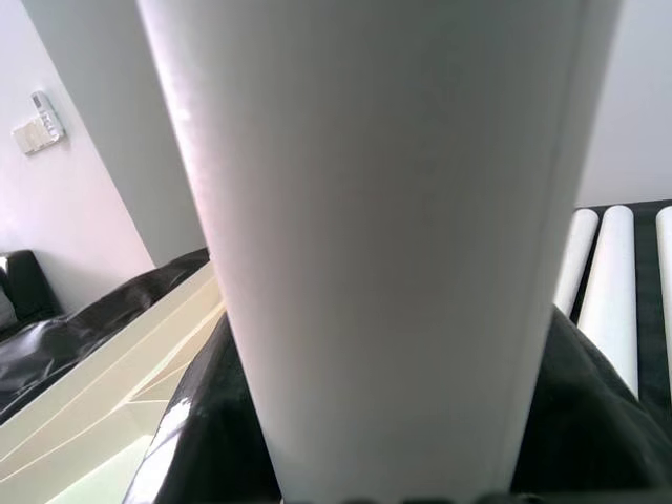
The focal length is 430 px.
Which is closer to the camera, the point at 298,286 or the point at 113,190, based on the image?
the point at 298,286

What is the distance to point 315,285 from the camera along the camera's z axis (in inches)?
2.13

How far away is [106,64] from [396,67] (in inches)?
39.08

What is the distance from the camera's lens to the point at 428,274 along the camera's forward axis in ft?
0.174

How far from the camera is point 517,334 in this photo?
0.200 ft

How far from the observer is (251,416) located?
0.202 ft

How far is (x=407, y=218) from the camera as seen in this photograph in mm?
49

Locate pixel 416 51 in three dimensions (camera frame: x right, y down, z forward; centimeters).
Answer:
(0.8, -1.9, 4.1)

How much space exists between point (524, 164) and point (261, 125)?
0.030 metres

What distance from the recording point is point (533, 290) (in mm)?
59

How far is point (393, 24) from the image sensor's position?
0.040m

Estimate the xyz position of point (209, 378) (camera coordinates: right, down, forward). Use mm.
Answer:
(-19, 20, 64)

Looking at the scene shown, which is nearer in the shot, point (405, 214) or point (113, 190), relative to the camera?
point (405, 214)

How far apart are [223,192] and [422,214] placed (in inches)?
0.99

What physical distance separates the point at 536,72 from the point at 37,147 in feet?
3.683

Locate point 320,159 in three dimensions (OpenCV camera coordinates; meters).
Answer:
(-0.001, -0.010, 0.047)

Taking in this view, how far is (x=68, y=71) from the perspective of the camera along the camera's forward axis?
809mm

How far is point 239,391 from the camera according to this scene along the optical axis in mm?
62

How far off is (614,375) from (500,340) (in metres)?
0.022

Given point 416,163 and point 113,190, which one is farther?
point 113,190
